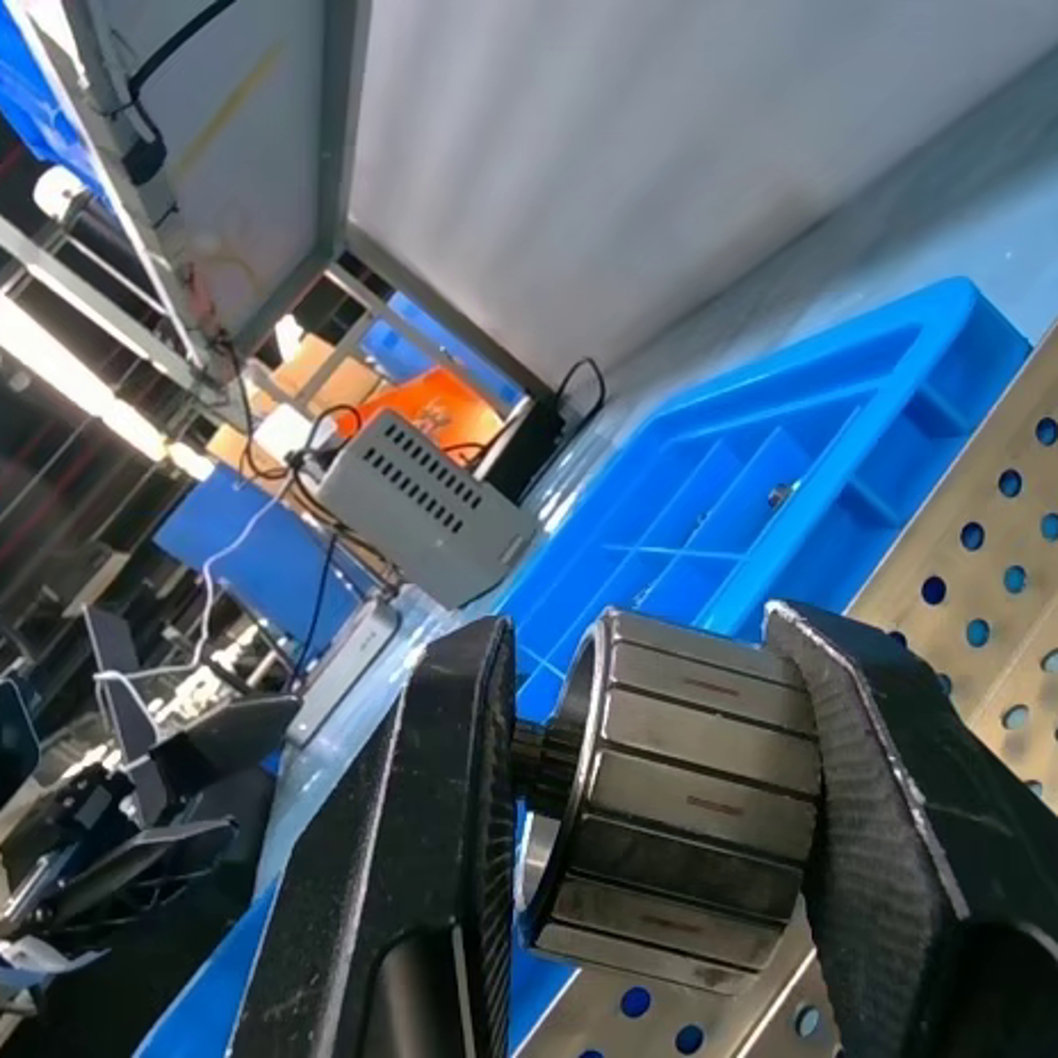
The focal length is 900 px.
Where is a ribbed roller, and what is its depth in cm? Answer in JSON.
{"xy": [664, 860], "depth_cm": 8.2}
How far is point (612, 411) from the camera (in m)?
0.872
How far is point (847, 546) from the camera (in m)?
0.191
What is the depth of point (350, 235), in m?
1.274
